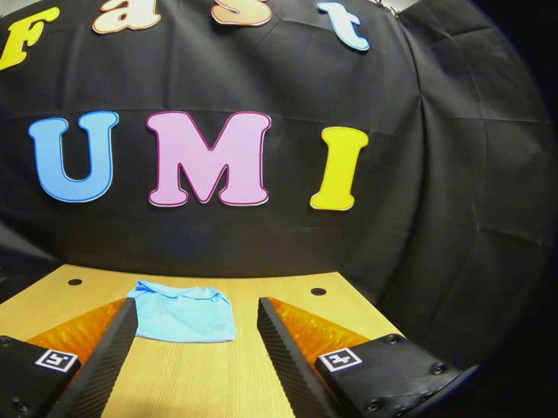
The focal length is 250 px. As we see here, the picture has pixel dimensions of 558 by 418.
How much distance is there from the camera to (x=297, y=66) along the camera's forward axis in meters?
0.672

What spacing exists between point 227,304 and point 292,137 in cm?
59.9

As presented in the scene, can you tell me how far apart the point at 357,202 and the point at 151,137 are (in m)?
0.717

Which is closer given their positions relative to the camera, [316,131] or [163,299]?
[163,299]

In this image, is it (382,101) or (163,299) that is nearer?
(163,299)

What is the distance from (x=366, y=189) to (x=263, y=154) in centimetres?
39.6

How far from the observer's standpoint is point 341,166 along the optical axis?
31.12 inches

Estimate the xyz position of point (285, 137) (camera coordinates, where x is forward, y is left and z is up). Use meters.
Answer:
(0.719, -0.028, 0.243)

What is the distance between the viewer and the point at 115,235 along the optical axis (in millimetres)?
666

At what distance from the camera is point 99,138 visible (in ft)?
1.782

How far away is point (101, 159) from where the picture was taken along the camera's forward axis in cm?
56.0

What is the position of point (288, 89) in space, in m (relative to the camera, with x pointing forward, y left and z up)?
(0.684, -0.055, 0.413)

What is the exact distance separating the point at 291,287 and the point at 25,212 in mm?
995

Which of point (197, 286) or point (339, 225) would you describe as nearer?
point (197, 286)

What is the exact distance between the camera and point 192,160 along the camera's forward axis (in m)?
0.656

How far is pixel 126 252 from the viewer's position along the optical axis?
2.328 ft

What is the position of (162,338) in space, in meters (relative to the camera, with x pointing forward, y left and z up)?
(0.459, 0.240, -0.357)

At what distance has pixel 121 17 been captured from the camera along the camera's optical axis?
458 millimetres

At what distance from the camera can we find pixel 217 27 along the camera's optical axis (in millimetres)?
578

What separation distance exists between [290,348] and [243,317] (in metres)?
0.586

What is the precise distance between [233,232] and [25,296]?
2.421 feet
